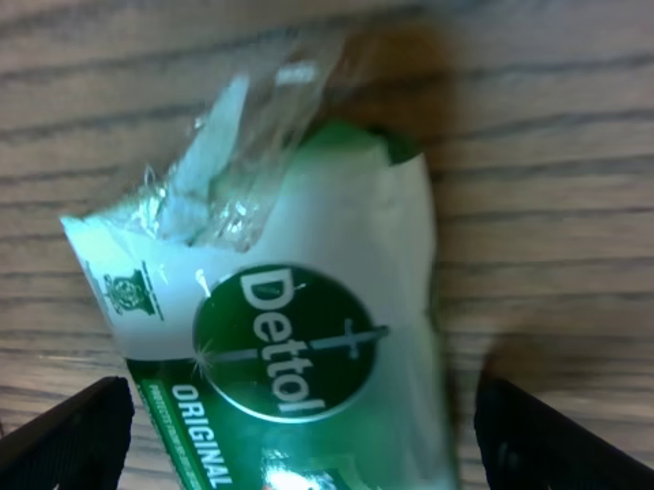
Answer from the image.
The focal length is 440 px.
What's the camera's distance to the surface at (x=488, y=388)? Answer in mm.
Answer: From the lens, the surface at (x=488, y=388) is about 92 mm away.
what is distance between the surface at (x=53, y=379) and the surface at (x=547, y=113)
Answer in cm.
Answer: The vector from the surface at (x=53, y=379) to the surface at (x=547, y=113) has a length of 13 cm.
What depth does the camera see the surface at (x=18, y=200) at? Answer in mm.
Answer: Measured from the camera, the surface at (x=18, y=200) is 90 mm away.
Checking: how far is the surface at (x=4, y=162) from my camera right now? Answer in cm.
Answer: Looking through the camera, the surface at (x=4, y=162) is about 9 cm away.
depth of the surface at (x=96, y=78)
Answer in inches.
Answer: Seen from the camera, the surface at (x=96, y=78) lies at a depth of 3 in.
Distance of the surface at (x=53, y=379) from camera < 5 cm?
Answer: No
